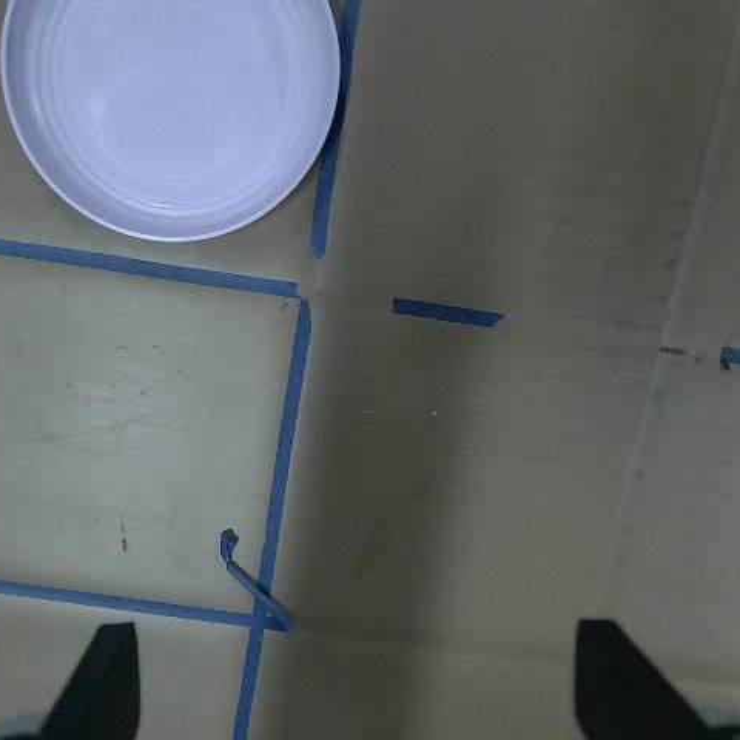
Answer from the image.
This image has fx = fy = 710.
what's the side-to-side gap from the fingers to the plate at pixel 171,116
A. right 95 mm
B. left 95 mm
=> B.
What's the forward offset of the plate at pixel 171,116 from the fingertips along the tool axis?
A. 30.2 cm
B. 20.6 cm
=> A.
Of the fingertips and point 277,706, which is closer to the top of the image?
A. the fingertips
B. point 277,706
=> A.
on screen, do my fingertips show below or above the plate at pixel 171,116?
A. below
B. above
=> A.
